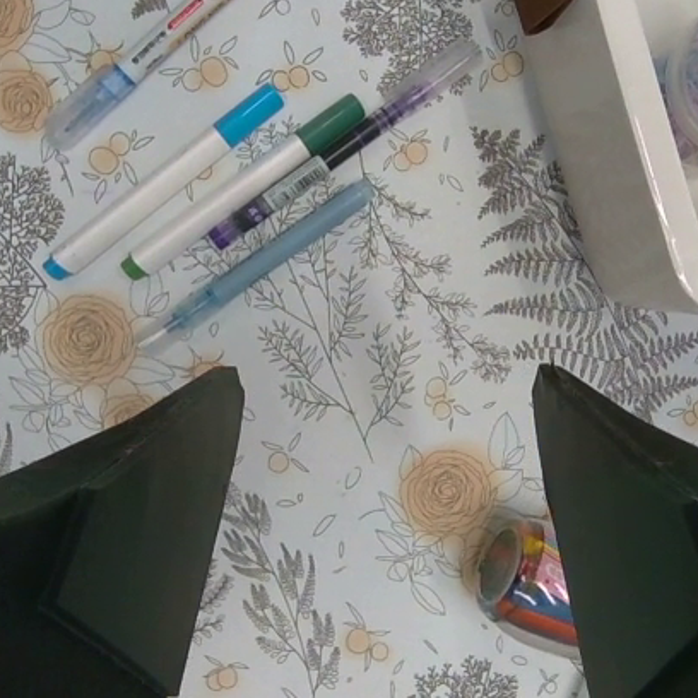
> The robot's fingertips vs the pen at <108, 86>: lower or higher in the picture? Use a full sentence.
The robot's fingertips are lower in the picture.
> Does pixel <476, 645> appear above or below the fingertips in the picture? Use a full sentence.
Pixel <476, 645> appears below the fingertips in the picture.
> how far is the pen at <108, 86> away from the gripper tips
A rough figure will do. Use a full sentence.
The separation between the fingertips and the pen at <108, 86> measures 20 cm.
